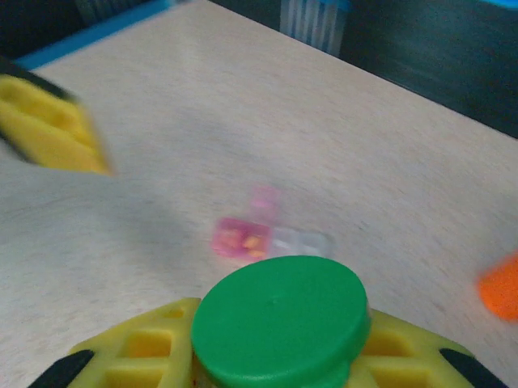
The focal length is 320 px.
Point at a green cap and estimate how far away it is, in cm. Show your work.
Location: (285, 322)
Opposite edges: (193, 322), (370, 322)
Apparent span = 370 − 193 = 177 px
True span ≈ 3.8 cm
Distance = focal length × true span / apparent span = 320 × 3.8 / 177 = 6.9 cm
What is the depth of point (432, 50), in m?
0.437
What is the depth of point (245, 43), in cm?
59.0
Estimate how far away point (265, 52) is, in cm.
56.9
